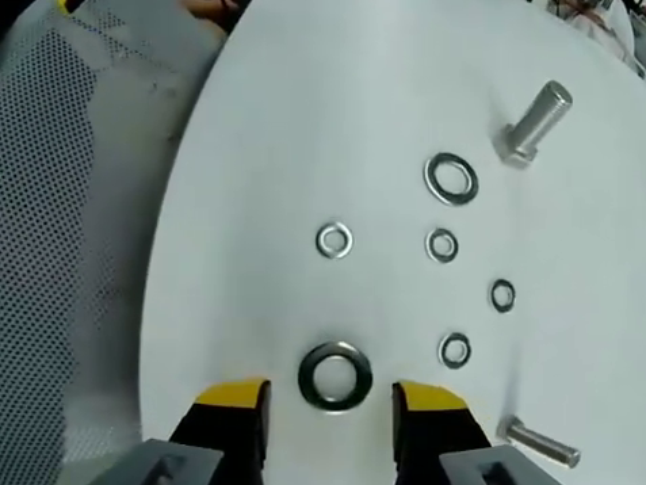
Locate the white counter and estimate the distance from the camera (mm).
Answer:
(323, 49), 198 mm

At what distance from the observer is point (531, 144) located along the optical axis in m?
0.140

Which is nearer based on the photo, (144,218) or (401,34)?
(144,218)

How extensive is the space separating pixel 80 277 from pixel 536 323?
278mm

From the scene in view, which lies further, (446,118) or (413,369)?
(446,118)

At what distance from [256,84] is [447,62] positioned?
6.21 inches

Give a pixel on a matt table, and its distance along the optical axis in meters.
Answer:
(283,90), 0.184 meters

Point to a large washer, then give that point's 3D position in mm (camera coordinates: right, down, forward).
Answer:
[335,378], at (6, 66, 129)

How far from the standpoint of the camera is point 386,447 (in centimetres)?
11.7

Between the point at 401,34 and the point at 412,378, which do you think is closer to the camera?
the point at 412,378

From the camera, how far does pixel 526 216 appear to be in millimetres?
150

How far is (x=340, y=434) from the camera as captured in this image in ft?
0.394

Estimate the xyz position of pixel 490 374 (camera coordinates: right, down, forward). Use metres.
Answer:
(0.092, 0.070, 0.124)

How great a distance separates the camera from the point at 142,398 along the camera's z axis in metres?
0.127

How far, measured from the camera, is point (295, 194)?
0.520 feet

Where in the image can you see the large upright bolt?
[535, 121]

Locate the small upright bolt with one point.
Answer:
[539, 439]

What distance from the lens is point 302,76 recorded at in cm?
18.8

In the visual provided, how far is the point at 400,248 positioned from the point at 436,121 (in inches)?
3.79

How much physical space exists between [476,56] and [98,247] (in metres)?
0.339

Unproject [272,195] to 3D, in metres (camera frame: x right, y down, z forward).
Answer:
(-0.028, -0.027, 0.159)

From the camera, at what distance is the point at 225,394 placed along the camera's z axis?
0.085 meters
